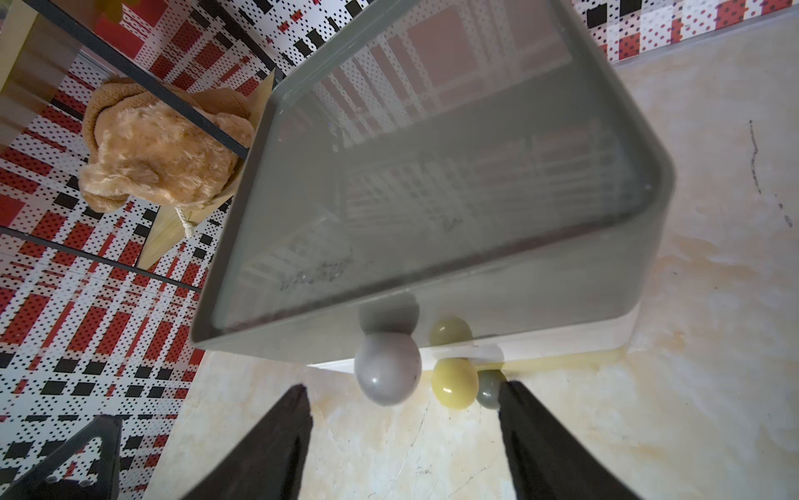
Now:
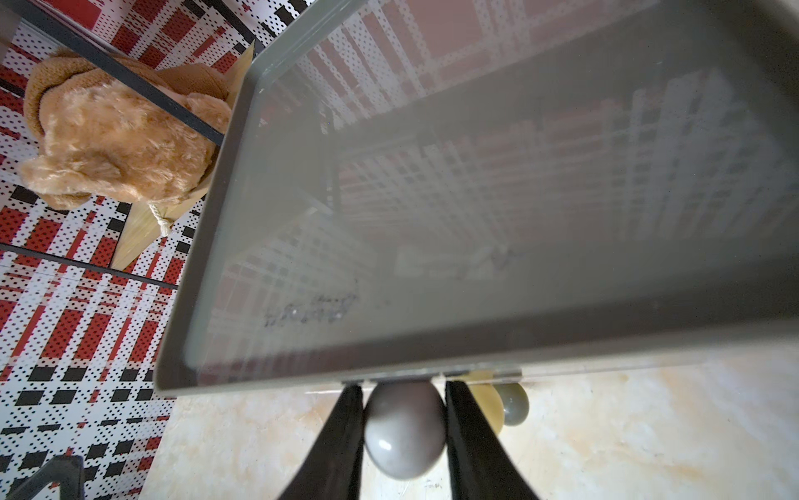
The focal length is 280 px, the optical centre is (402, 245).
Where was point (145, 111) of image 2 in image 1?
[182, 128]
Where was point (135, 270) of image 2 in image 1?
[156, 272]
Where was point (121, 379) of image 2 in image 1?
[136, 375]
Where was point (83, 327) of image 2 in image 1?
[105, 324]
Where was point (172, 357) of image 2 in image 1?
[203, 320]
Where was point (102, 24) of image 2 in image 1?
[143, 54]
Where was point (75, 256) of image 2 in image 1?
[105, 257]
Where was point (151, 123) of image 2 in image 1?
[186, 138]
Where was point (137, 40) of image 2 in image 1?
[172, 67]
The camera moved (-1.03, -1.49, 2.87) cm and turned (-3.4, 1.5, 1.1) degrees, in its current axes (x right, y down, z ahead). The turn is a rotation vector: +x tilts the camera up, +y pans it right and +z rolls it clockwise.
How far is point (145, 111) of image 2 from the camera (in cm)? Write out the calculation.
Same point in image 1: (182, 128)
Lens distortion: small, but non-square pixels can throw off triangulation
Estimated depth ≈ 22.8 cm
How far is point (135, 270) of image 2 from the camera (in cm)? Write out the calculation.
Same point in image 1: (156, 272)
Lens distortion: small
Corrected for the turn = (156, 272) rotated by (3.4, -1.5, -1.1) degrees = (144, 261)
Disparity in x = 144 - 135 = 9 px, too small to triangulate
Estimated depth ≈ 51.9 cm
